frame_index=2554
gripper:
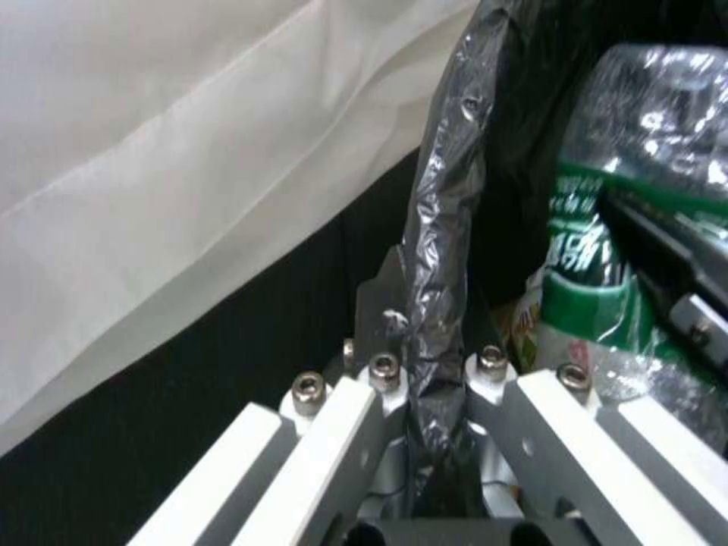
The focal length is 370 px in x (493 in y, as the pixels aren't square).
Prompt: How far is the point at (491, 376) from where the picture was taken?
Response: 9.4 centimeters.

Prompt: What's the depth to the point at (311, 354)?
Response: 20.7 centimeters.

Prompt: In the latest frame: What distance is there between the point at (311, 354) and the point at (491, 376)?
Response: 13.0 centimeters.

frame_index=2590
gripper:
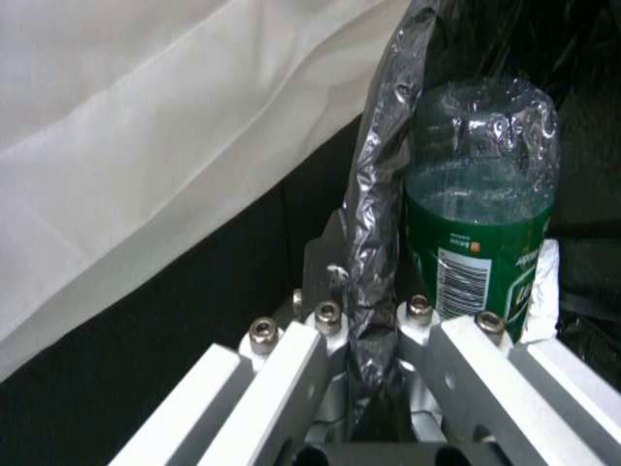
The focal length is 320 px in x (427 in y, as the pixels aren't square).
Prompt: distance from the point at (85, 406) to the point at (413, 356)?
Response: 16.2 centimeters.

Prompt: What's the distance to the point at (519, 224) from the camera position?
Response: 12.6 centimeters.

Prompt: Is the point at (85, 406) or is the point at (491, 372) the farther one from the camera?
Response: The point at (85, 406).

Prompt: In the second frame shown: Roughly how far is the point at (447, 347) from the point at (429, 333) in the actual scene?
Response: 0.8 centimeters.

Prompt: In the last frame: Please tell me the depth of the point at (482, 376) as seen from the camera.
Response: 6.9 centimeters.

